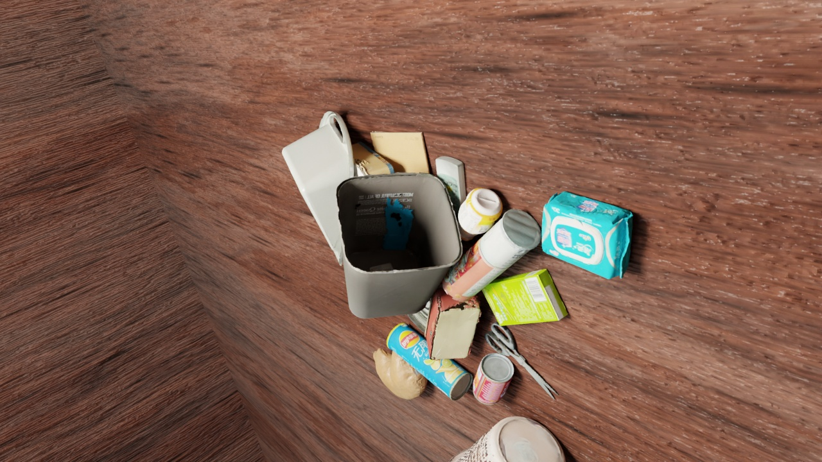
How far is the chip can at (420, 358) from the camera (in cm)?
132.4
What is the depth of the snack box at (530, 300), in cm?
101.7
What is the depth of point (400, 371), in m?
1.443
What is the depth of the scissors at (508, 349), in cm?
110.2
